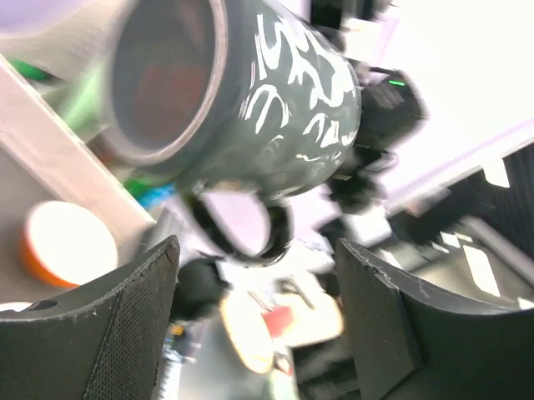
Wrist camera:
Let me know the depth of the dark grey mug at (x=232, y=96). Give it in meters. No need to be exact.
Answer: 0.10m
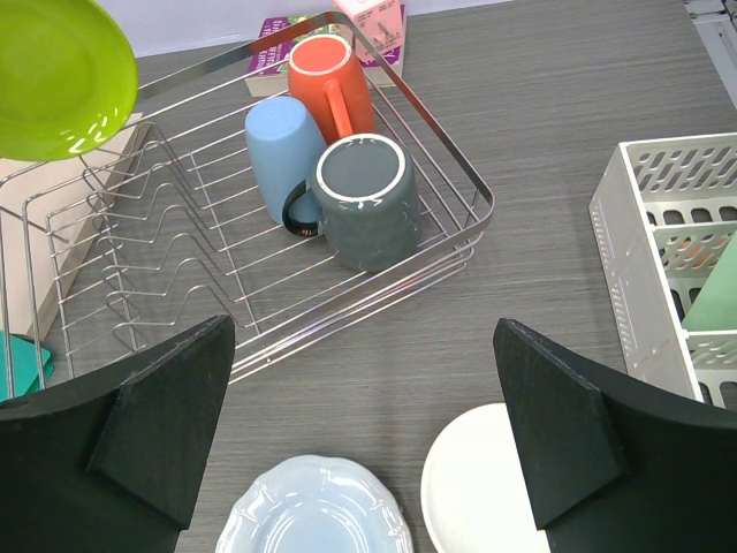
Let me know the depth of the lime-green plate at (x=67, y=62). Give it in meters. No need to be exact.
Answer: 0.36m
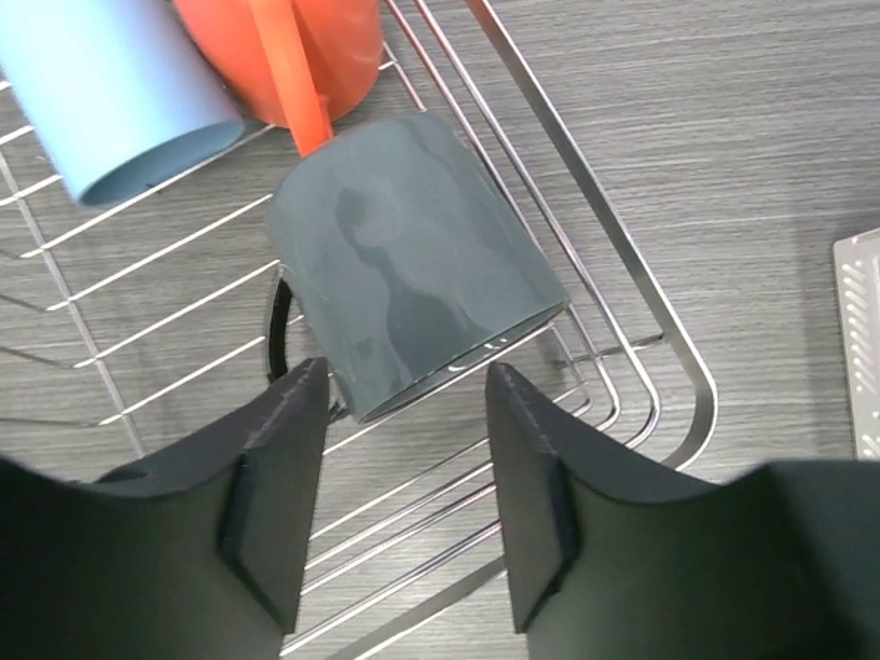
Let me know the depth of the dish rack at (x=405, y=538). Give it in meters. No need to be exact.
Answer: 0.28m
